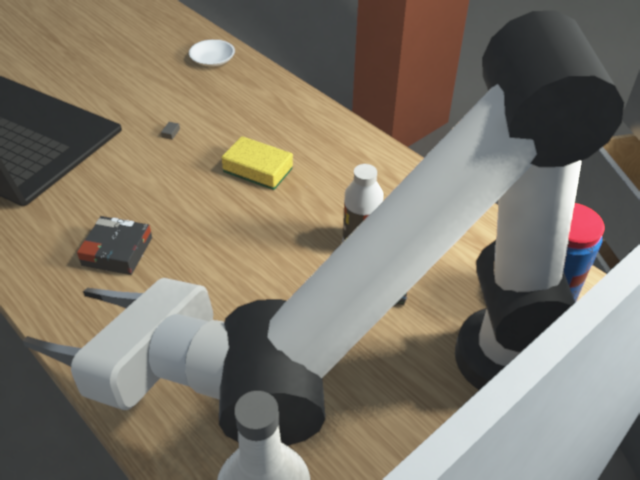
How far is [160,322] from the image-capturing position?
69.5 centimetres

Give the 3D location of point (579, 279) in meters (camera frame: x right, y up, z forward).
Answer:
(0.324, -0.049, 0.899)

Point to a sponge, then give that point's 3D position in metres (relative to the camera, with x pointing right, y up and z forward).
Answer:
(257, 163), at (-0.096, 0.117, 1.103)

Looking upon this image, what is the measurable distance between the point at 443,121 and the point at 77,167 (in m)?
1.615

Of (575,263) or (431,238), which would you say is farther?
(575,263)

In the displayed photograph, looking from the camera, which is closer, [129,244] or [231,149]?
[129,244]

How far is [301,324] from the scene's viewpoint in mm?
610

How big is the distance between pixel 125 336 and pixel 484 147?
0.372 metres

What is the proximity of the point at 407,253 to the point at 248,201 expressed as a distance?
53.0 cm

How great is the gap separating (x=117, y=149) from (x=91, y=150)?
41 millimetres

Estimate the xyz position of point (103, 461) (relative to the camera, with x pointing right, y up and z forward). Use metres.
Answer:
(-0.490, -0.501, 1.632)

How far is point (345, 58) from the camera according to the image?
281.7 centimetres

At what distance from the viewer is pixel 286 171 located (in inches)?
44.26

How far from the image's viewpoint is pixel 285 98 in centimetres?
127.8

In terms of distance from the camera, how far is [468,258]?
3.328ft

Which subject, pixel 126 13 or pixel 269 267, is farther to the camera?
pixel 126 13

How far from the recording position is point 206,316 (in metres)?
0.753

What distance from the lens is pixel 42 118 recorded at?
120.8 centimetres

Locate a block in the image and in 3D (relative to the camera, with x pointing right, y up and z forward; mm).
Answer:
(170, 130), at (-246, 180, 1189)
